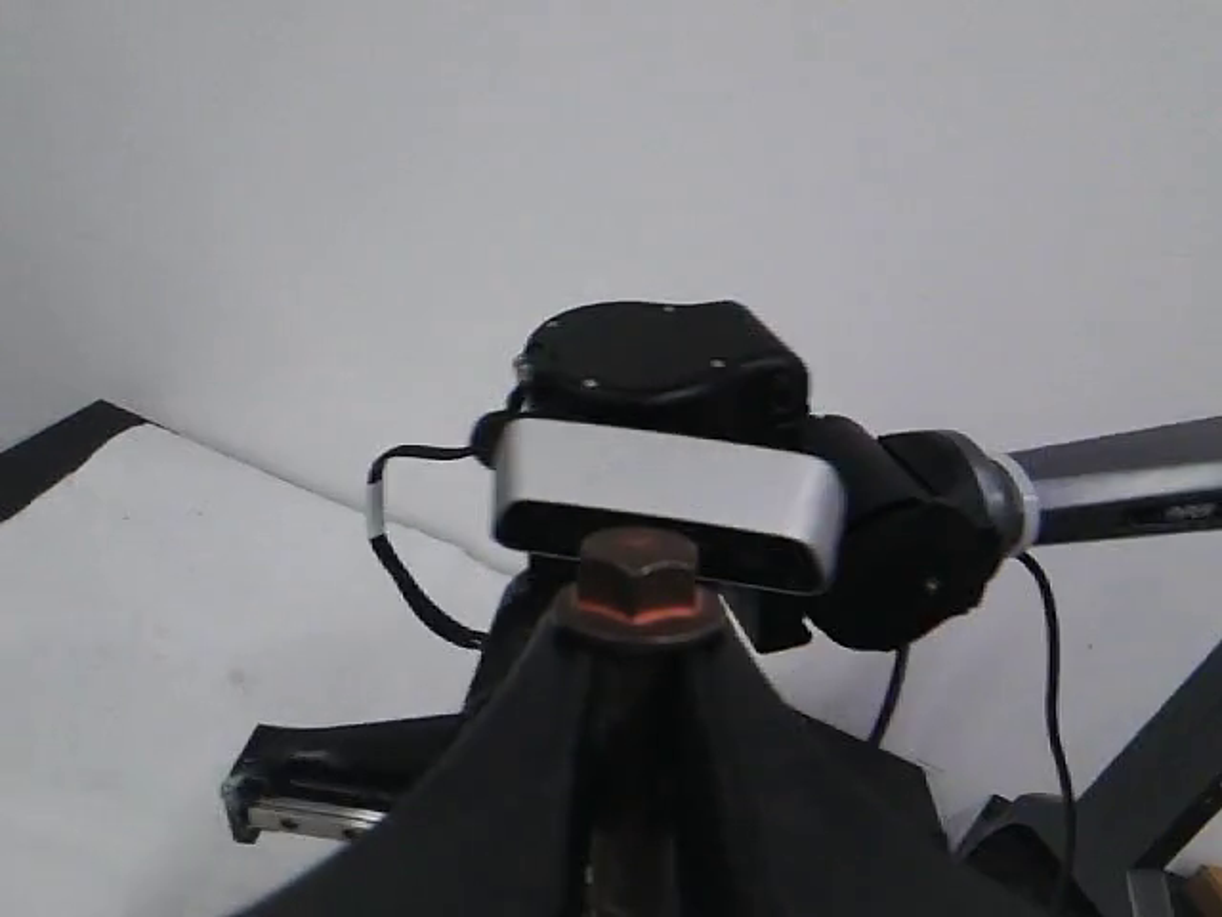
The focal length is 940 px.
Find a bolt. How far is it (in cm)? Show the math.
Location: (634, 572)
Endpoints: (579, 572), (695, 572)
Size in the image = 695 - 579 = 116 px
True size: about 1.3 cm
Distance = focal length * true size / size in the image = 940 * 1.3 / 116 = 10.5 cm
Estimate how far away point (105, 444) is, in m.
0.74
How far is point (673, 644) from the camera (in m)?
0.10
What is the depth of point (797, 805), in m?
0.07
